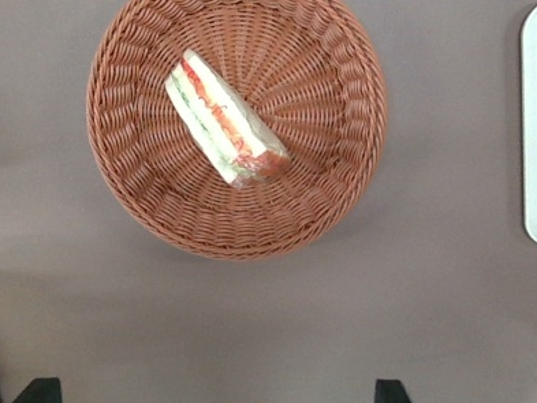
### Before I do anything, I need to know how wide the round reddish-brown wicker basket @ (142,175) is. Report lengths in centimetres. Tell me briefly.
Probably around 29.1 cm.

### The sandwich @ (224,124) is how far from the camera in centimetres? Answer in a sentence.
It's about 47.2 cm away.

